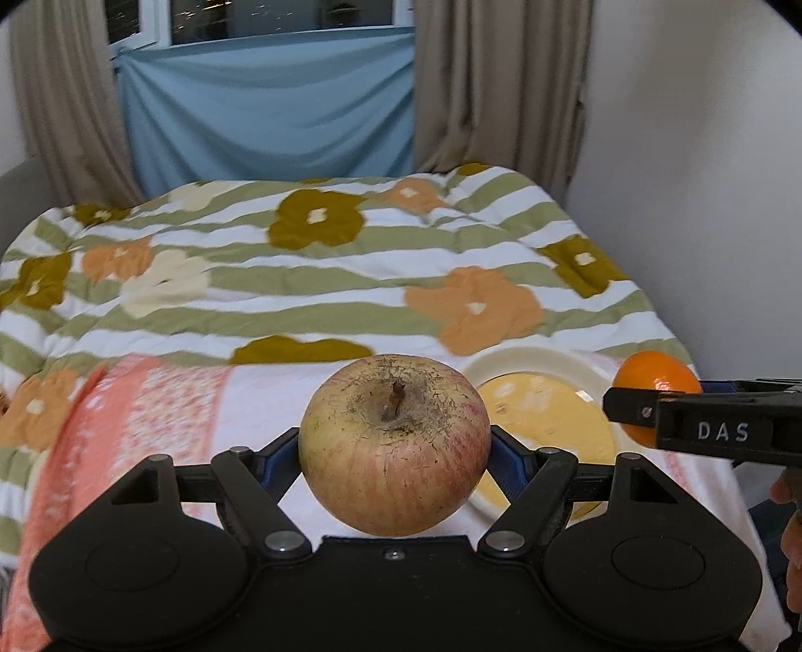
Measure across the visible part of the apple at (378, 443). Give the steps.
Physical size ≈ 6.4 cm
Opposite edges: (298, 435), (487, 455)
Apparent size = √((487 − 298)² + (455 − 435)²) = 190 px
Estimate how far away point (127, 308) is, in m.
0.70
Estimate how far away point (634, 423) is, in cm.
14.8
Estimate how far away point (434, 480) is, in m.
0.11
